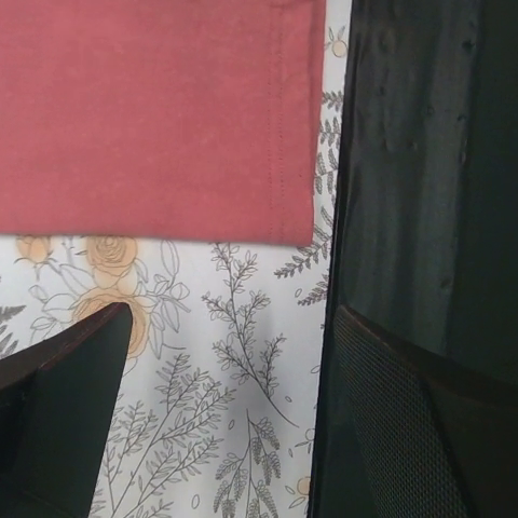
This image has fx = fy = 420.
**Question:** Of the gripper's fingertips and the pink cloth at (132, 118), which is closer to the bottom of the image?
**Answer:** The gripper's fingertips

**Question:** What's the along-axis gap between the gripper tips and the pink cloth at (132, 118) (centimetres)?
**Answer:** 11.1 cm

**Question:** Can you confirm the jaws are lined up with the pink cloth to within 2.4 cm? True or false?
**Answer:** False

